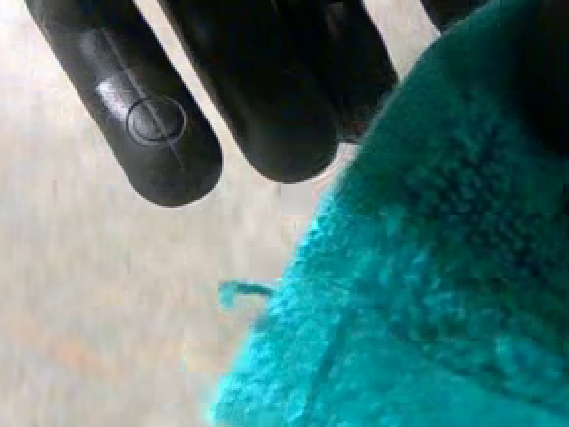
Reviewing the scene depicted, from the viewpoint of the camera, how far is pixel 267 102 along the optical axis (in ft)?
0.417

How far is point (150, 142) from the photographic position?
4.77 inches

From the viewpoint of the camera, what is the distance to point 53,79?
29.59 inches

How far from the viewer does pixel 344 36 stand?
0.134 metres

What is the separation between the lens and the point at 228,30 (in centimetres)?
12.8
